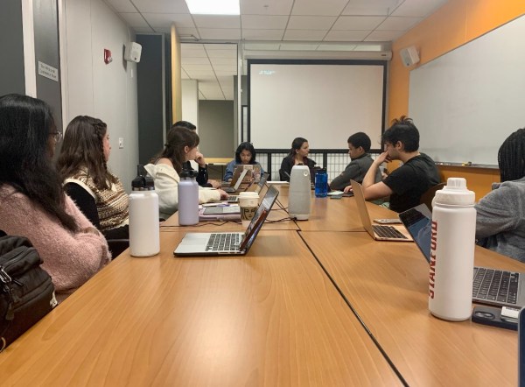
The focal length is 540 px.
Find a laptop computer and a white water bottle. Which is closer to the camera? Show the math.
Laptop computer: pixel (483, 276), depth ≈ 124.6 cm
White water bottle: pixel (451, 251), depth ≈ 97.4 cm
Comparison: 97.4 < 124.6
Answer: white water bottle
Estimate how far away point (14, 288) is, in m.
1.055
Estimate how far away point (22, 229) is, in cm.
141.2
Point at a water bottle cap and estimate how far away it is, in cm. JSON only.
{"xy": [455, 193], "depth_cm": 97.1}
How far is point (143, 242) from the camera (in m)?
1.443
